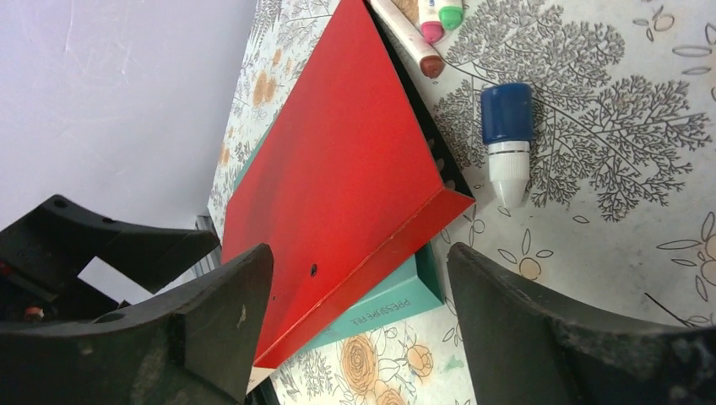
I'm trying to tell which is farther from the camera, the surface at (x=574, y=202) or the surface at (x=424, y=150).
The surface at (x=424, y=150).
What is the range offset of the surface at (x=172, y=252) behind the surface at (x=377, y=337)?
46mm.
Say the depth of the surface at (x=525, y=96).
148mm.
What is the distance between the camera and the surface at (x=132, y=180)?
598mm.
